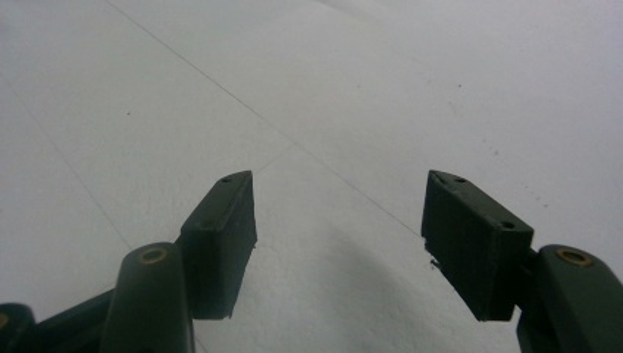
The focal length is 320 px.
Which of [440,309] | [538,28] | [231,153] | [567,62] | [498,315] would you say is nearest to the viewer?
[498,315]

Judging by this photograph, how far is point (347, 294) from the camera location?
0.130m

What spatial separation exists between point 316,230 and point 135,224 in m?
0.083

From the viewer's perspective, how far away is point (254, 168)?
6.50 inches

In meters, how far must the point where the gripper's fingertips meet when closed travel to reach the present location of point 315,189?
0.047

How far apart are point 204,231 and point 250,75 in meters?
0.160

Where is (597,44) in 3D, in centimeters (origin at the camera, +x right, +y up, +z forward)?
(20.9, 9.6, 23.2)

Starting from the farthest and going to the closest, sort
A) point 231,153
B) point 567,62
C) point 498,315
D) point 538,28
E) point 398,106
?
point 538,28, point 567,62, point 398,106, point 231,153, point 498,315

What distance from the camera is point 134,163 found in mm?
166

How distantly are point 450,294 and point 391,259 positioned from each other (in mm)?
27

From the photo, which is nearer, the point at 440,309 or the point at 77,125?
the point at 440,309

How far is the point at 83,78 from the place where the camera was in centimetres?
20.4

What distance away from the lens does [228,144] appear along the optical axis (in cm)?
17.4

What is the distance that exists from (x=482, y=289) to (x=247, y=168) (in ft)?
0.394

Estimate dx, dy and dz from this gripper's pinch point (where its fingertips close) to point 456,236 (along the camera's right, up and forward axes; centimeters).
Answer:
(3.0, -0.9, -2.8)

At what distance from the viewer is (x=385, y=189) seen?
0.522 ft

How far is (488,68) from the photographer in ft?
0.705

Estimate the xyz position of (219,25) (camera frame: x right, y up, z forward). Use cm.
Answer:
(-6.9, 11.4, 24.2)

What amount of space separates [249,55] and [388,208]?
14.4 cm

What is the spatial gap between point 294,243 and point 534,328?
0.308 ft

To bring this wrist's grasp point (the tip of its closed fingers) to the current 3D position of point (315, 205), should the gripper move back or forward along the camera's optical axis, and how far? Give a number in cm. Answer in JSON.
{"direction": "forward", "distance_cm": 4.1}

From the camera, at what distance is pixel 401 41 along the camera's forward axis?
231mm

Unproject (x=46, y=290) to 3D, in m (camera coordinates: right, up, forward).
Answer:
(-0.108, -0.047, 0.129)

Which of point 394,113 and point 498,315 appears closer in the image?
point 498,315

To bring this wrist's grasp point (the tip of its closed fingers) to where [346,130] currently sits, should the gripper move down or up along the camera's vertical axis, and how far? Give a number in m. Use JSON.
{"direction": "up", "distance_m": 0.032}

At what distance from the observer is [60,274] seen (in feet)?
0.437

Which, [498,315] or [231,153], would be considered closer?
[498,315]
